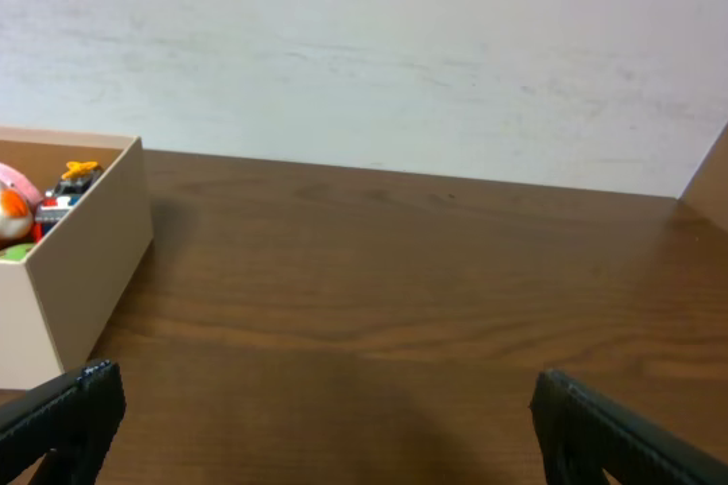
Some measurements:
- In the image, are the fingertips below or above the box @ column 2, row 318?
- below
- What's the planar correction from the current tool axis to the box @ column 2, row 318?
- left: 17.9 cm / down: 6.8 cm
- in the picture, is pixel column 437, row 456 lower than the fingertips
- yes
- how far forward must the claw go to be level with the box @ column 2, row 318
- 12.7 cm
